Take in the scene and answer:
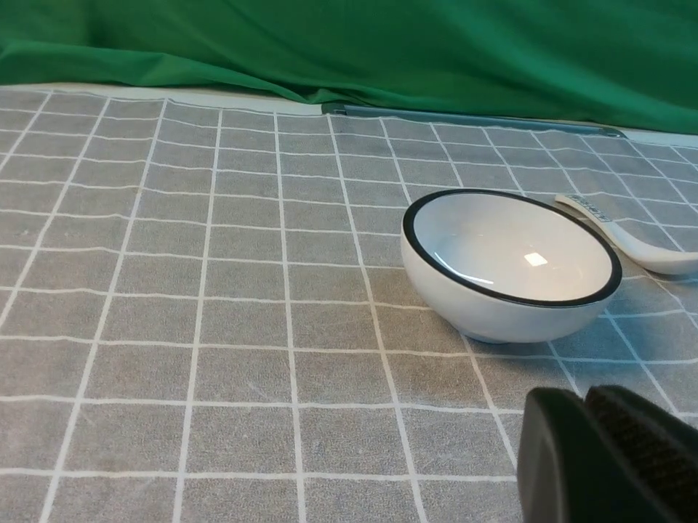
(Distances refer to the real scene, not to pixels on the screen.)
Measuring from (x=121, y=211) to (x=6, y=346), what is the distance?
138 mm

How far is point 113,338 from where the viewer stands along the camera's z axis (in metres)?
0.327

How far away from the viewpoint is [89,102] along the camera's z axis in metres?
0.563

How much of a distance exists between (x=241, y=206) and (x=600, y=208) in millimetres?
277

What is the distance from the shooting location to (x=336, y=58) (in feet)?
2.040

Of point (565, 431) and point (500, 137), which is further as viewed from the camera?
point (500, 137)

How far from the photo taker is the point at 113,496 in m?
0.254

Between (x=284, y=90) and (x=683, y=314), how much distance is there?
15.48 inches

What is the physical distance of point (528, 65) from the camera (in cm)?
63.4

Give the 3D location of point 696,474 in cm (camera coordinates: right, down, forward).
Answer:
(4.7, 2.9, 9.0)

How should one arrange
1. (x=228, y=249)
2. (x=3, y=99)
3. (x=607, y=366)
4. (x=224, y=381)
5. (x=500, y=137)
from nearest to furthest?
(x=224, y=381) → (x=607, y=366) → (x=228, y=249) → (x=3, y=99) → (x=500, y=137)

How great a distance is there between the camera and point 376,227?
0.454m

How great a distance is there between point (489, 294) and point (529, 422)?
199 mm

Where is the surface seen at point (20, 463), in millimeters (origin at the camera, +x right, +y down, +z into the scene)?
(-132, 81, 260)

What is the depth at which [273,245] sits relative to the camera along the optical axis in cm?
41.8

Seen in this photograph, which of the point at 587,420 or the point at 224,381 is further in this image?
the point at 224,381

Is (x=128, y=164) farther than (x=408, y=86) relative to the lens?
No

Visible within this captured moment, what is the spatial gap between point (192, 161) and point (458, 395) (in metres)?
0.283

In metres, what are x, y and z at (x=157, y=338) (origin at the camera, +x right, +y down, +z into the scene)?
(-0.098, 0.040, 0.331)

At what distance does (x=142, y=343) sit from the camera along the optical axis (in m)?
0.327

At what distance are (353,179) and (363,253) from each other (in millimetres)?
104

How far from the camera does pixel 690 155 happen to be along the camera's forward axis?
64.1cm

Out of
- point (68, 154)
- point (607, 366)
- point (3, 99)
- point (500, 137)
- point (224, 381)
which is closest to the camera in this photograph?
point (224, 381)
